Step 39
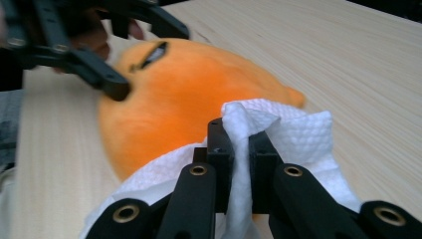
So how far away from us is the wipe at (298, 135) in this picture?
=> 10.8 cm.
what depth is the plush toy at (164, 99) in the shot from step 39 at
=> 11.5 cm.
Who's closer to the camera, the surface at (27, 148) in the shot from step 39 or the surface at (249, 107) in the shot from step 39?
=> The surface at (249, 107) in the shot from step 39.
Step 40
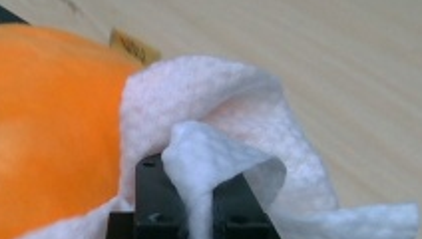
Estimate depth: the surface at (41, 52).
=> 12.0 cm.
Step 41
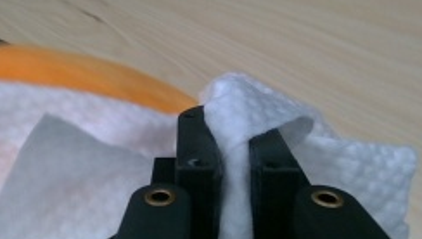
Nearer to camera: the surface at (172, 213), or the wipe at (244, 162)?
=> The surface at (172, 213).
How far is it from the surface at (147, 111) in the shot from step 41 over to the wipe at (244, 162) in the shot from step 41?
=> 4.4 cm.
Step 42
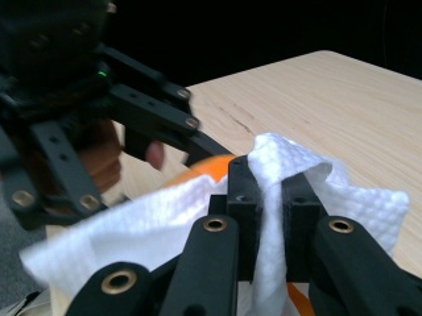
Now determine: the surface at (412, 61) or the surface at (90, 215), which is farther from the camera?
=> The surface at (412, 61).
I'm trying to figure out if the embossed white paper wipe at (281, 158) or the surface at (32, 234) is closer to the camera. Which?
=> The embossed white paper wipe at (281, 158).
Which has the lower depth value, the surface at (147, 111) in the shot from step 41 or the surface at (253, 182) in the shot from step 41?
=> The surface at (253, 182) in the shot from step 41.
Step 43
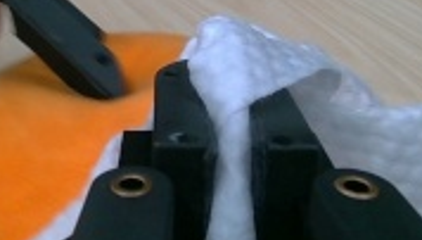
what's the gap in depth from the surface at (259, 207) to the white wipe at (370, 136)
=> 2.5 cm.
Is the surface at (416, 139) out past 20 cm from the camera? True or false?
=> False.
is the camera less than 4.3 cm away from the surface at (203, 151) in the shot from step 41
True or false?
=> False.
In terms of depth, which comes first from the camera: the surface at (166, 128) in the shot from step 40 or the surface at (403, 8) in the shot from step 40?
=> The surface at (166, 128) in the shot from step 40.
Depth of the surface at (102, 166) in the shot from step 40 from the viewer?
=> 10.8 cm.
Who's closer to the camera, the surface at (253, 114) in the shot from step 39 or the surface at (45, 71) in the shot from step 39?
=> The surface at (253, 114) in the shot from step 39.
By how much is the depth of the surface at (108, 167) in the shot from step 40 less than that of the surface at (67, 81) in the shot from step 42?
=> 4.1 cm.
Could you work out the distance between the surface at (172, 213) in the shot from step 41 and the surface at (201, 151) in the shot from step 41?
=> 2.0 cm.
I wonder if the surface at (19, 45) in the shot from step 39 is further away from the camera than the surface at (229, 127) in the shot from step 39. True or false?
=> True.
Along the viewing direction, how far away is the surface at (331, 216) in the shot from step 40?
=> 10.8 cm.
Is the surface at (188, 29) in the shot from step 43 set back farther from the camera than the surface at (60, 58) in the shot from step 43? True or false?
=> True.
